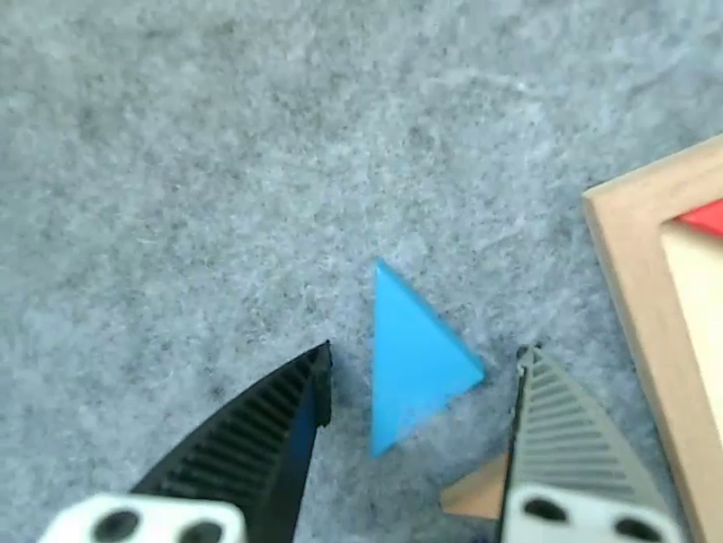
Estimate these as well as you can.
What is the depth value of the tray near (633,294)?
It's 10.3 cm away.
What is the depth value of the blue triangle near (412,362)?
It's 11.1 cm away.
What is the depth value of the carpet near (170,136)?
It's 10.8 cm away.
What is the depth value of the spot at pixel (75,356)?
It's 12.5 cm away.
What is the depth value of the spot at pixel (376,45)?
It's 10.0 cm away.
